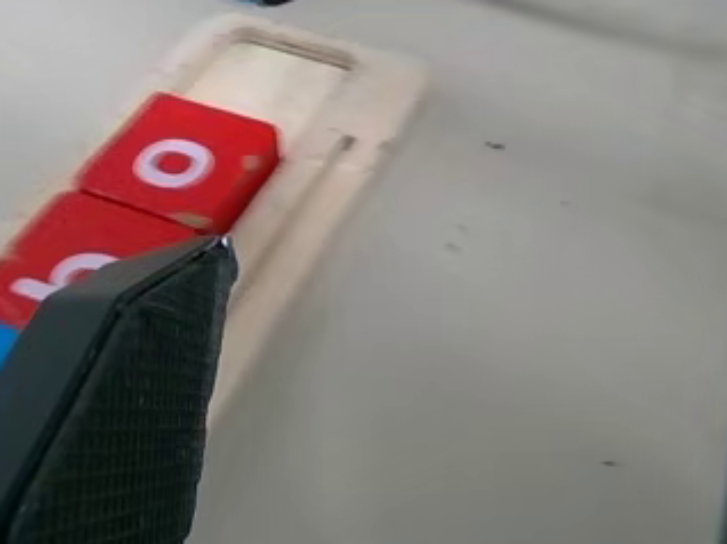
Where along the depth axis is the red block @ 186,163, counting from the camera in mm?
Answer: 182mm
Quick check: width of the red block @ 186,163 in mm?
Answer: 32mm
